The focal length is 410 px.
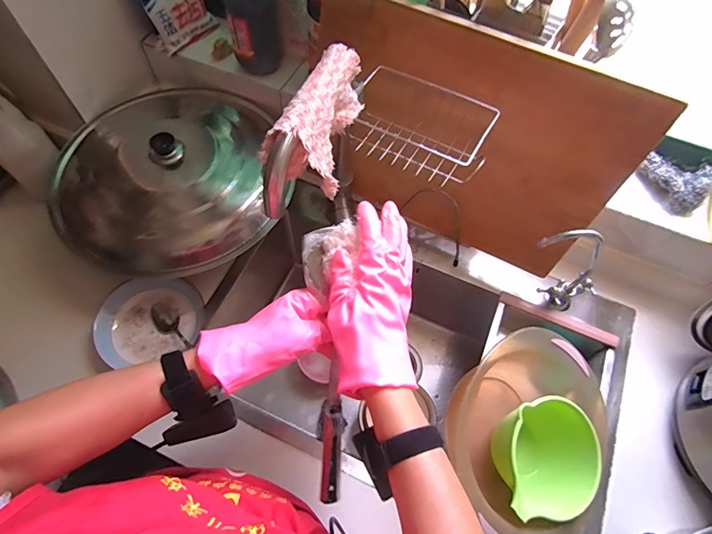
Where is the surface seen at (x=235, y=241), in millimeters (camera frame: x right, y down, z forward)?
(-196, -41, 660)

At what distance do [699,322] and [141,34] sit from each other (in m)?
1.079

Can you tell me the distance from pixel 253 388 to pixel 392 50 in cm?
65.5

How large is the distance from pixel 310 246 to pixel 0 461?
0.327 metres

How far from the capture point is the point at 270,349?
421 mm

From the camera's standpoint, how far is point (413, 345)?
0.904m

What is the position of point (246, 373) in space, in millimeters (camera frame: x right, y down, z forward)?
(-112, 109, 411)

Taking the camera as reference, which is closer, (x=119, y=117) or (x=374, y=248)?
(x=374, y=248)

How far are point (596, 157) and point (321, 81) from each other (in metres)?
0.369

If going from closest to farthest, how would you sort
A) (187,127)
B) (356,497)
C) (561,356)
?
(356,497) < (561,356) < (187,127)

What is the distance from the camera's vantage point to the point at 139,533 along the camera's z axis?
0.267 m

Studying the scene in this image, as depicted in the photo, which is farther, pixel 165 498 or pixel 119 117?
pixel 119 117

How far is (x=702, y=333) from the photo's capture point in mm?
666

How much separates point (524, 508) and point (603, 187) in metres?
0.435

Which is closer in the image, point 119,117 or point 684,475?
point 684,475

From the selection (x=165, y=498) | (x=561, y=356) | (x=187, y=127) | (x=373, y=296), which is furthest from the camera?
(x=187, y=127)

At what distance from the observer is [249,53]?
0.720 m

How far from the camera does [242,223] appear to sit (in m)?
0.664

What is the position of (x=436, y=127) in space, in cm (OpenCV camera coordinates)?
(11.4, -19.9, 60.3)

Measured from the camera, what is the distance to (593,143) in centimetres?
54.7

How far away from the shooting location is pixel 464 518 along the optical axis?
330mm

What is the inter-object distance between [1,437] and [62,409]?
0.145 feet

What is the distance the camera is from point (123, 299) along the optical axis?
67.0 cm
